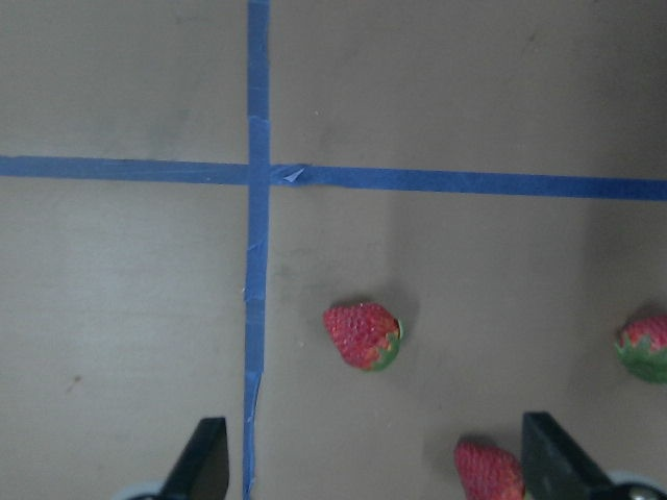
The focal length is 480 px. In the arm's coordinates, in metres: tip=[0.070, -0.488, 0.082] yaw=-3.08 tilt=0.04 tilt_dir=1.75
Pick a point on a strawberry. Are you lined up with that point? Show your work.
Strawberry: pixel (367, 335)
Where the gripper would land: (362, 360)
Offset right in the picture: about 0.002 m
Offset up in the picture: about 0.011 m
Picture right, in the arm's axes = (cos(yaw), sin(yaw)) = (cos(-3.08), sin(-3.08)) = (-0.998, -0.062)
Picture up, in the arm's axes = (-sin(yaw), cos(yaw)) = (0.062, -0.998)
Move = offset right * picture right + offset up * picture up = 0.002 * (-0.998, -0.062) + 0.011 * (0.062, -0.998) = (-0.001, -0.011) m
Goal = tip + move = (0.070, -0.488) + (-0.001, -0.011) = (0.069, -0.499) m
Length of the move = sqrt((-0.001)^2 + (-0.011)^2) = 0.011 m
Lined up (within 0.02 m)? 0.011 < 0.02, so yes
